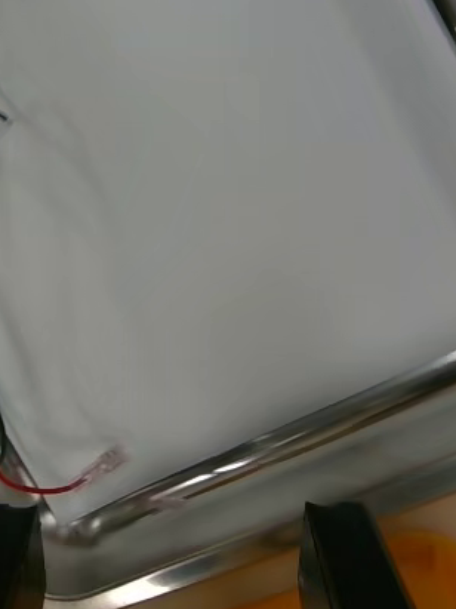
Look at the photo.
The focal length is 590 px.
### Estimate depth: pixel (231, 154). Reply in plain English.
About 0.194 m from the camera.

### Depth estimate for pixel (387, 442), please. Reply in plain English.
I'd say 0.204 m.

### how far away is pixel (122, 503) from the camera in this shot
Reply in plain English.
Somewhere near 0.241 m.

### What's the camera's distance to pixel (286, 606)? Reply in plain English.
I'd estimate 0.242 m.

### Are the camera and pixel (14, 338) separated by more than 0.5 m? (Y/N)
N.

